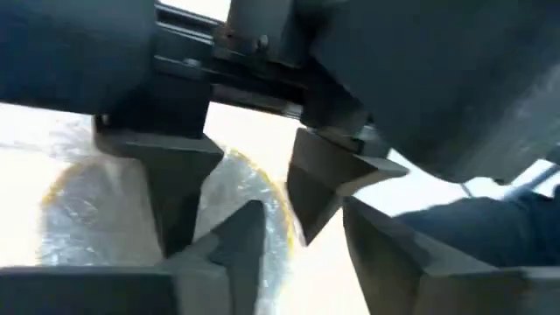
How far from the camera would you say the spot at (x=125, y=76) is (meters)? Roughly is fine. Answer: The spot at (x=125, y=76) sits about 0.07m away.
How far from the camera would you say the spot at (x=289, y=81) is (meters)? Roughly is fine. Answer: The spot at (x=289, y=81) sits about 0.11m away.
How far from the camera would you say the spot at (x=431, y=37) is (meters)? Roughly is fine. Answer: The spot at (x=431, y=37) sits about 0.06m away.
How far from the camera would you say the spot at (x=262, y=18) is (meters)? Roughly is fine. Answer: The spot at (x=262, y=18) sits about 0.09m away.
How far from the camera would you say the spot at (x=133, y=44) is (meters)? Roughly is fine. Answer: The spot at (x=133, y=44) sits about 0.07m away.
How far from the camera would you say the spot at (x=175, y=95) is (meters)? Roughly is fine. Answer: The spot at (x=175, y=95) sits about 0.09m away.
